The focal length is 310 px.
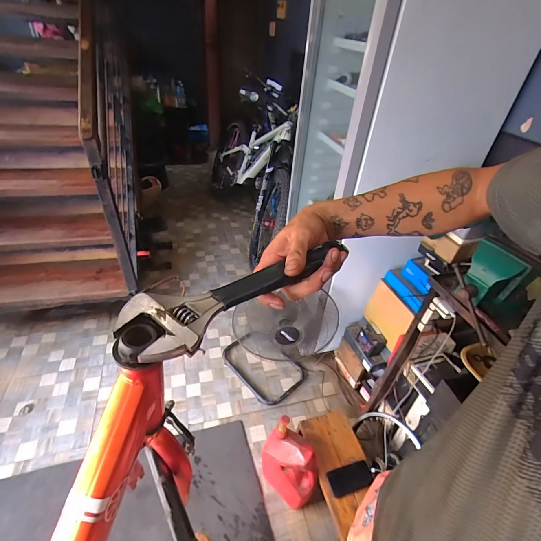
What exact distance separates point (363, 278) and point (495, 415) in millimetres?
1190

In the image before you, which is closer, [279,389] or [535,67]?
[535,67]

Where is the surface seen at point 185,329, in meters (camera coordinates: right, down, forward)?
(-0.076, 0.053, 0.278)

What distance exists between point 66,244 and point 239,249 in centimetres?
119.9

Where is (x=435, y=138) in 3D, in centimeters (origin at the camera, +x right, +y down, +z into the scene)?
(64.6, -51.7, 120.9)

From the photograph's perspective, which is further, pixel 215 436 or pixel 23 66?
pixel 23 66

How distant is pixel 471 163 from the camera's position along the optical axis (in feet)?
4.401

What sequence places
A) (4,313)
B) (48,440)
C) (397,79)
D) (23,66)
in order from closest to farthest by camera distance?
(397,79) < (48,440) < (4,313) < (23,66)

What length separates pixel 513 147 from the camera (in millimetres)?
1296

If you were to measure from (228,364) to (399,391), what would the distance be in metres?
0.865

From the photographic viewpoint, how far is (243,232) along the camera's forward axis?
2.670 meters

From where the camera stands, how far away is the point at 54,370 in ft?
5.008

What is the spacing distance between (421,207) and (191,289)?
1.710 meters

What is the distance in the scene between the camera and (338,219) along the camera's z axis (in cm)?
42.9

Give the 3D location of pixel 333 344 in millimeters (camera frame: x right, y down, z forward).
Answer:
(350, 411, 1710)

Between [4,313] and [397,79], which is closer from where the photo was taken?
[397,79]

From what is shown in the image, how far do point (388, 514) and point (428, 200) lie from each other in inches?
17.21

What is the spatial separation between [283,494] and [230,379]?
576 millimetres

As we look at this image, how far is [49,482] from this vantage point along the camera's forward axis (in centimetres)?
119.1

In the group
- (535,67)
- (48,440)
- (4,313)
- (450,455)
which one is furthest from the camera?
(4,313)

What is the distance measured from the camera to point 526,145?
51.07 inches

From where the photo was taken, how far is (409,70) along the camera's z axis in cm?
91.4

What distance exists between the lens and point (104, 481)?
0.880 feet
